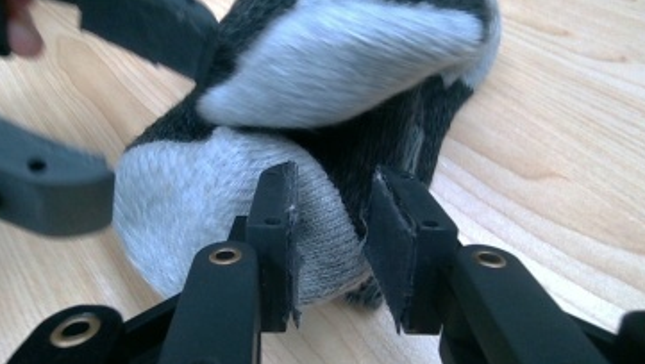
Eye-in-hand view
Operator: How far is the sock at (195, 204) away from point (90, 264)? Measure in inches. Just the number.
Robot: 3.7
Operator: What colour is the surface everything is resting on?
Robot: Light tan
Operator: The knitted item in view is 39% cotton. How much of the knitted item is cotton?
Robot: 39%
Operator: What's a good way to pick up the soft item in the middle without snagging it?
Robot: Pinch a thick fold gently
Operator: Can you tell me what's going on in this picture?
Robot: Black gripper jaws are close to a folded grey and black knitted item, which looks like a sock, on a pale wooden surface, with another black tool and a bit of a hand at the left.
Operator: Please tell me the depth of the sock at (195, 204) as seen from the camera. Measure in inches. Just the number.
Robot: 4.1
